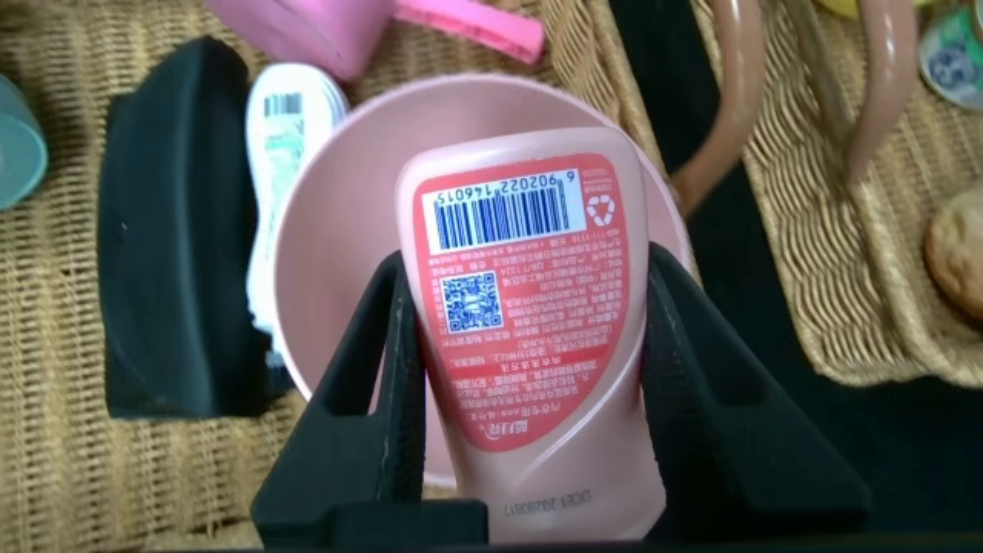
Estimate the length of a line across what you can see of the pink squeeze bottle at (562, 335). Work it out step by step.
True span: about 4.4 cm
Endpoints: (428, 345), (643, 330)
Span in the image = sqrt((643 - 428)^2 + (345 - 330)^2) = 216 px
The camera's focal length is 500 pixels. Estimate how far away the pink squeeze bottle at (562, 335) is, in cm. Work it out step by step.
Depth = focal length * true span / span in the image = 500 * 4.4 / 216 = 10.2 cm
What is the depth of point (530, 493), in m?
0.103
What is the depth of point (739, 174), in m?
0.271
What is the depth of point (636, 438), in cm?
10.7
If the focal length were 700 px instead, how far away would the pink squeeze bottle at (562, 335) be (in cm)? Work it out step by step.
Depth = focal length * true span / span in the image = 700 * 4.4 / 216 = 14.3 cm
